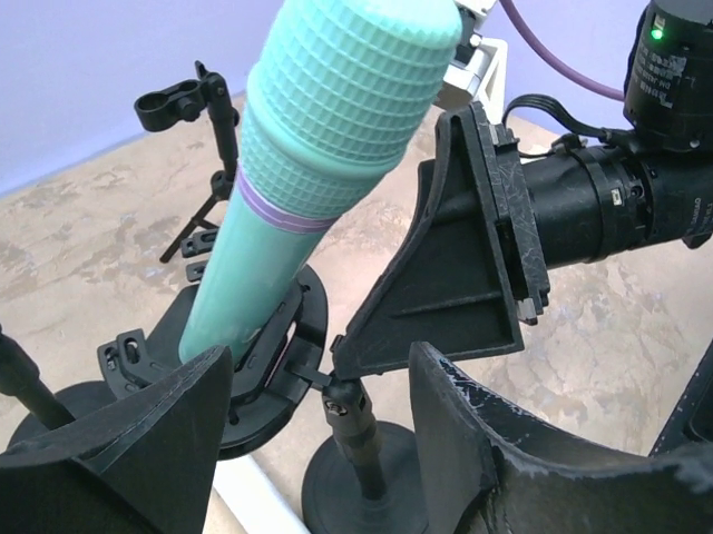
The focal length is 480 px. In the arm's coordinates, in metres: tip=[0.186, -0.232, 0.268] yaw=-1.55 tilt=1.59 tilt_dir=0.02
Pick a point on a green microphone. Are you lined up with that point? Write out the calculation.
Green microphone: pixel (337, 122)
Spot straight below the gripper: below the image
Error right in the image: about 0.005 m
Error up in the image: about 0.009 m
Image right, in the arm's axes = (cos(yaw), sin(yaw)) = (cos(-1.55), sin(-1.55)) = (0.021, -1.000)
Image up, in the arm's axes = (-sin(yaw), cos(yaw)) = (1.000, 0.021)
Move = error right * image right + error up * image up = 0.005 * (0.021, -1.000) + 0.009 * (1.000, 0.021) = (0.009, -0.005) m
Target = tip + move = (0.186, -0.232) + (0.009, -0.005) = (0.195, -0.237) m
Length of the move = sqrt(0.009^2 + (-0.005)^2) = 0.010 m
Lined up (within 0.02 m)? 0.010 < 0.02, so yes
